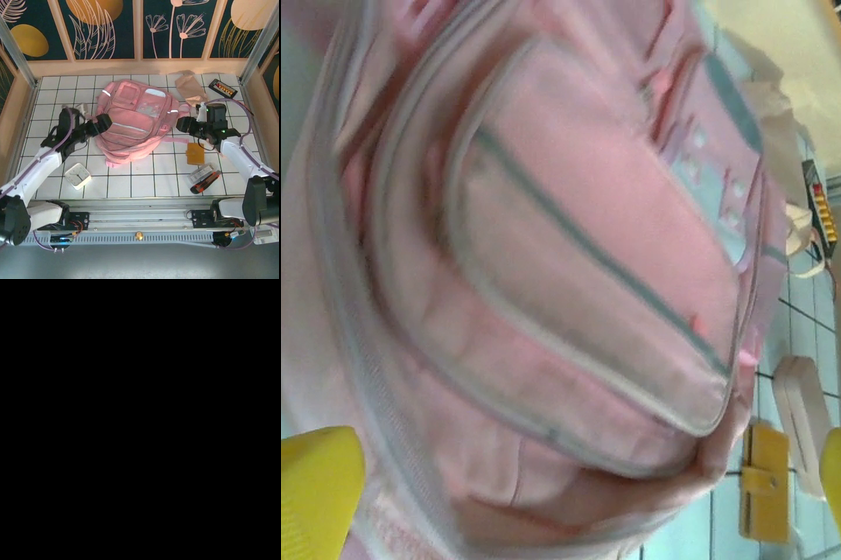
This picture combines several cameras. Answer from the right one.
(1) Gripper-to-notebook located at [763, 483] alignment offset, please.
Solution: 17.0 cm right / 29.7 cm down
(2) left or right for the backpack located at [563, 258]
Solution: left
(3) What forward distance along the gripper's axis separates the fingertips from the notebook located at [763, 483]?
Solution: 24.1 cm
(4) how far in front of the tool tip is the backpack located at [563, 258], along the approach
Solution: 12.4 cm
